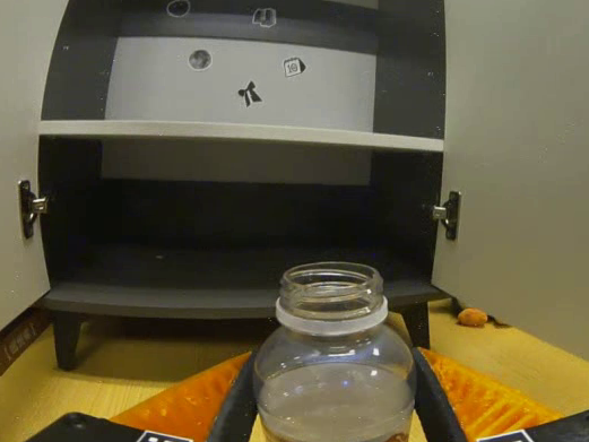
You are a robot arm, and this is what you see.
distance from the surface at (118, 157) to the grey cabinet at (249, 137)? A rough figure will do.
0.33 m
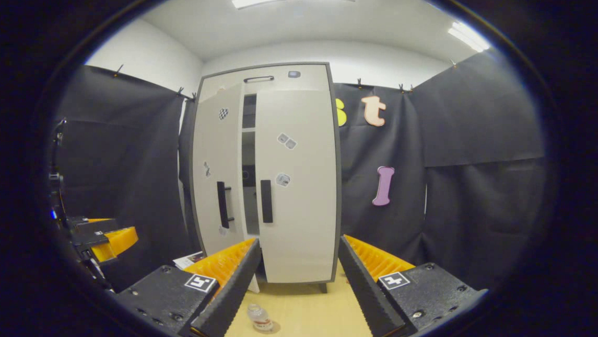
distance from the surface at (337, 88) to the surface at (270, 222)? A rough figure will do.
1.14 m
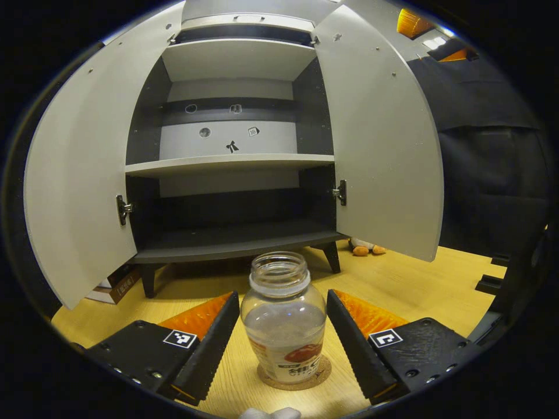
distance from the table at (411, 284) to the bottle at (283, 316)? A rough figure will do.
0.40 m
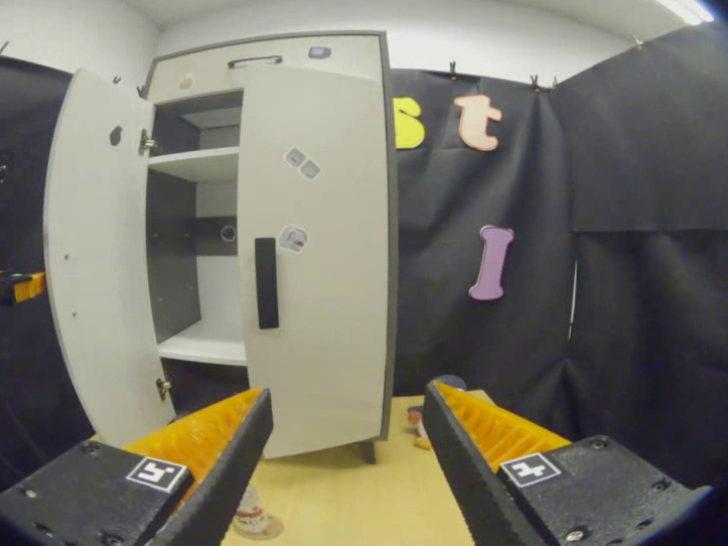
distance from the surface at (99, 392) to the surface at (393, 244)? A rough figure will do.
0.59 m
